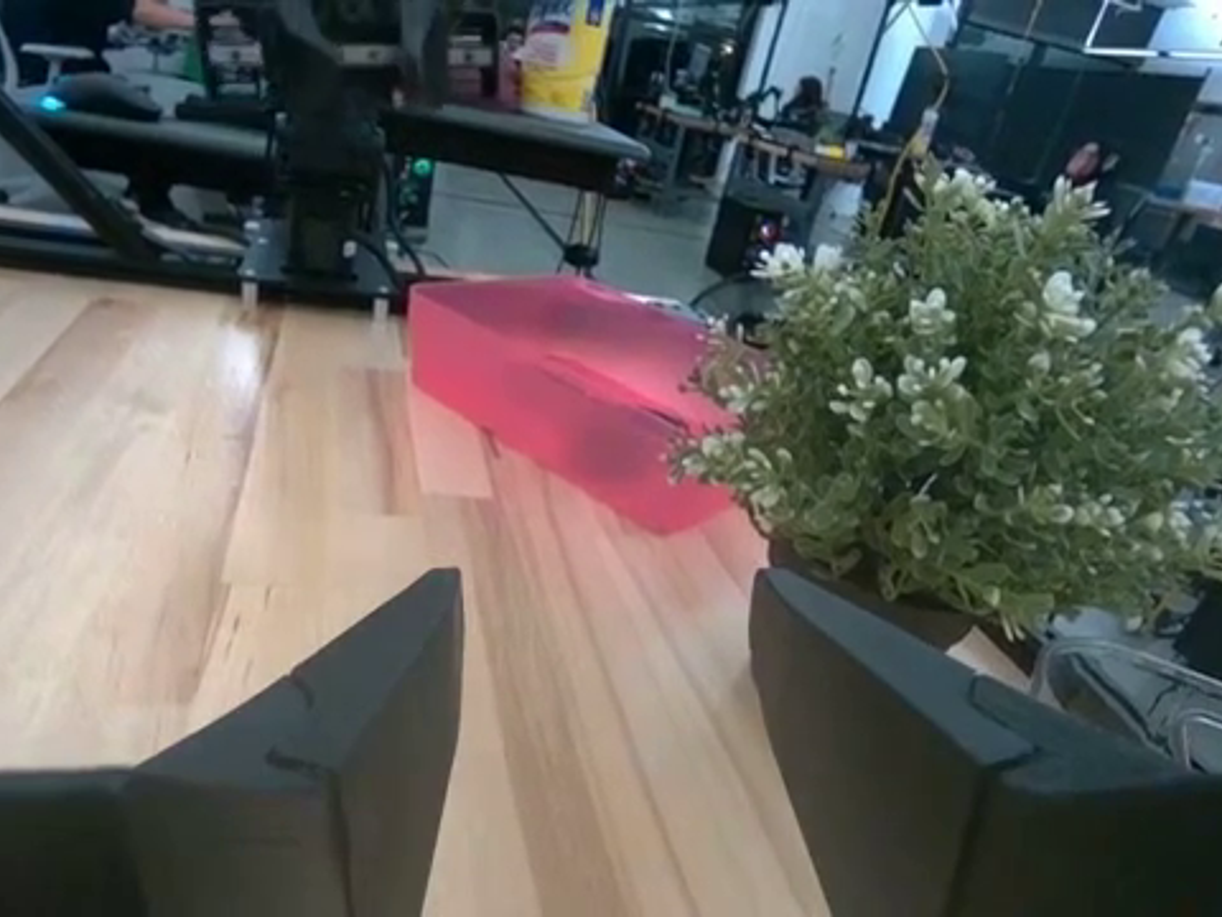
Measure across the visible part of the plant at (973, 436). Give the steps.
Physical span ≈ 13.1 cm
Endpoints: (937, 602), (1023, 209)
Span in pixels = √((1023 - 937)² + (602 - 209)²) = 402 px
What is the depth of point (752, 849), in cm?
28.4
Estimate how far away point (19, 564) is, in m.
0.341
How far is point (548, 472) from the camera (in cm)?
51.3
